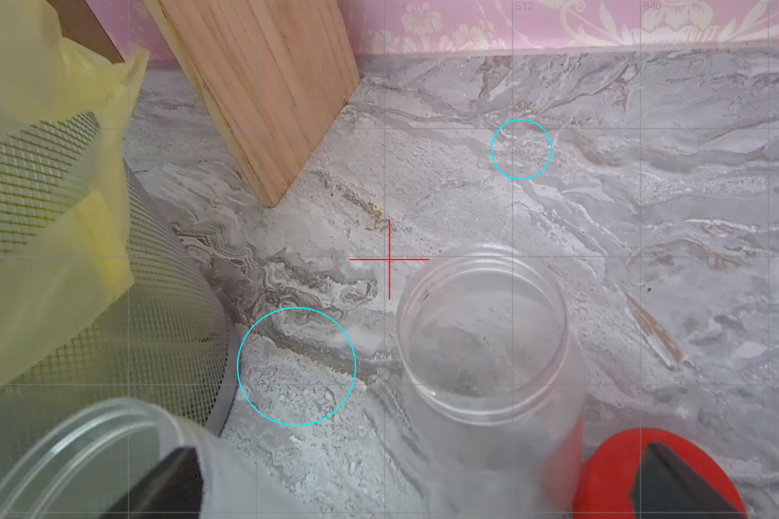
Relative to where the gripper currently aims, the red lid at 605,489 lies 8.5 cm to the right and 11.2 cm down.
